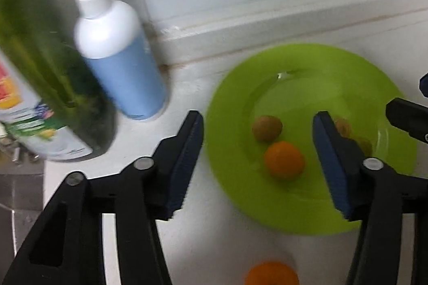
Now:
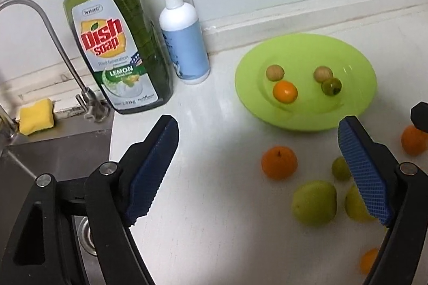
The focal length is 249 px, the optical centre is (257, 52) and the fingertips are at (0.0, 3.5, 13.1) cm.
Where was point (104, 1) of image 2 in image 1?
out of view
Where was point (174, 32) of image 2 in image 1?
[98, 59]
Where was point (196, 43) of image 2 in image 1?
[139, 72]
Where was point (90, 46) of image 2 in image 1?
out of view
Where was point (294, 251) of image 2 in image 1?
out of view
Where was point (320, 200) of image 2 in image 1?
out of view
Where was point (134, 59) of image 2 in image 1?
[40, 110]
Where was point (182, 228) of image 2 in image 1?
out of view
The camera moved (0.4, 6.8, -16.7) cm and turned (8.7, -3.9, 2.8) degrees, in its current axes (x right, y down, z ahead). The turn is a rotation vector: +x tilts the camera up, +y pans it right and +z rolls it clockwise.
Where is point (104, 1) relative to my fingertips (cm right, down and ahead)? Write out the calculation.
Same point in image 1: out of view, so can't triangulate
Estimated depth ≈ 25.2 cm
Right of the camera ≈ -18.3 cm
Down from the camera ≈ -6.2 cm
From the fingertips = (right, down, depth) - fingertips = (-18.3, -6.2, 25.2) - (0.0, 3.5, 13.1) = (-18.3, -9.7, 12.1) cm
If I closed now, would that point be between the fingertips? no
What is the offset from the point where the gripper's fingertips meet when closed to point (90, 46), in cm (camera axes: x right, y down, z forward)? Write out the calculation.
Same point in image 1: out of view, so can't triangulate
Estimated depth ≈ 27.4 cm
Right of the camera ≈ -22.0 cm
Down from the camera ≈ -0.8 cm
From the fingertips = (right, down, depth) - fingertips = (-22.0, -0.8, 27.4) - (0.0, 3.5, 13.1) = (-22.0, -4.3, 14.3) cm
If I closed now, would that point be between the fingertips? no
